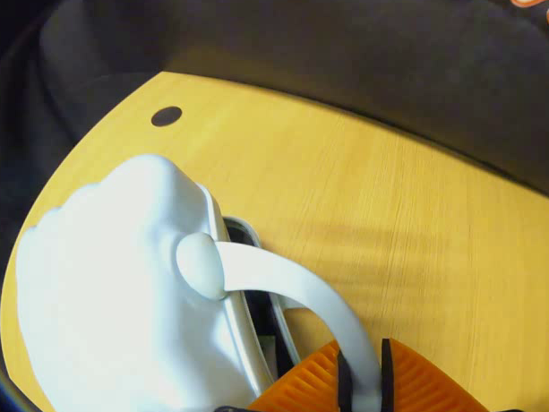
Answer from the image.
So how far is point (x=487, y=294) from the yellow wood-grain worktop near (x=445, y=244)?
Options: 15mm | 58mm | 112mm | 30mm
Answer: 112mm
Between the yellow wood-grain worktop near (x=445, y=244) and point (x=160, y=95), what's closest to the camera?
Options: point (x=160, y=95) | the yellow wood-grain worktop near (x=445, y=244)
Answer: the yellow wood-grain worktop near (x=445, y=244)
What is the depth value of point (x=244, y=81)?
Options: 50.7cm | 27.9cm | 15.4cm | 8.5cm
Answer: 50.7cm
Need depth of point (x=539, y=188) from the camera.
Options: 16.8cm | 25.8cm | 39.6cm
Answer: 39.6cm
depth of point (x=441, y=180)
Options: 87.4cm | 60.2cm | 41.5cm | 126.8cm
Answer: 41.5cm
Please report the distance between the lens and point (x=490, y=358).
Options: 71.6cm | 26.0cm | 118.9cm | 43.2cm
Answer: 26.0cm
